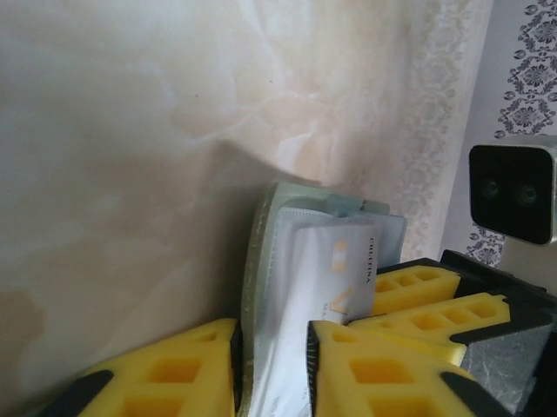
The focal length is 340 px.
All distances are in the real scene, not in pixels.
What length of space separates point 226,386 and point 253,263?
30 millimetres

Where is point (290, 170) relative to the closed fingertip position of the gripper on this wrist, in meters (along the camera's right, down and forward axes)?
(0.005, -0.047, 0.018)

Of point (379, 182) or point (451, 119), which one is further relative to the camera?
point (451, 119)

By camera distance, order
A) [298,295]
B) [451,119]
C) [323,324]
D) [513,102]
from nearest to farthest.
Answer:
[323,324] → [298,295] → [451,119] → [513,102]

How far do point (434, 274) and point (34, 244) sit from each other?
157mm

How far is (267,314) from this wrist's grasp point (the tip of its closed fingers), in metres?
0.006

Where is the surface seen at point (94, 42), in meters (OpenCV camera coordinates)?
(-0.028, -0.027, 0.054)

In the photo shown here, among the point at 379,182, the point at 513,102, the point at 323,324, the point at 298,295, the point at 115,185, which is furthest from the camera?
the point at 513,102

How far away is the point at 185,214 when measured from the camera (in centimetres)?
7.8

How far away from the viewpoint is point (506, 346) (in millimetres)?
112

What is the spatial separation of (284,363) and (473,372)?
6.2 cm

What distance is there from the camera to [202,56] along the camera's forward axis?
0.236ft

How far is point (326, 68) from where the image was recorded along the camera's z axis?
0.383 ft

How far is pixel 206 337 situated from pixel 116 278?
0.026 meters

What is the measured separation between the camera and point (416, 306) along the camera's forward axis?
0.484 ft

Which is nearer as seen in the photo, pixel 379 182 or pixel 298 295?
pixel 298 295

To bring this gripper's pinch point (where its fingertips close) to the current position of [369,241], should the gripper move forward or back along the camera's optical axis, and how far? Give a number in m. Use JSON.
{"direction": "forward", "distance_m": 0.051}

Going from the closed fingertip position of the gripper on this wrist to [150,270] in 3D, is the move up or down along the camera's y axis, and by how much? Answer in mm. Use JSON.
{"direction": "up", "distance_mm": 22}

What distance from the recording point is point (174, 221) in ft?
0.248

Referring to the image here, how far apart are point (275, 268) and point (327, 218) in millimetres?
35

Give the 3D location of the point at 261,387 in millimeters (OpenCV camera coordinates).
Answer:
(-3, 51, 98)

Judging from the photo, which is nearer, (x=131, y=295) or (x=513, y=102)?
(x=131, y=295)

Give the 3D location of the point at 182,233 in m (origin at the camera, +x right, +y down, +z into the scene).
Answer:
(-0.021, 0.005, 0.078)

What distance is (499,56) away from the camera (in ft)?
1.726

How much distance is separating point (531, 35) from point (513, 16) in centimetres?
3.8

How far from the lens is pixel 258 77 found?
0.291 feet

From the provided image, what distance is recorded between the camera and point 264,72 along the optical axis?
0.295 feet
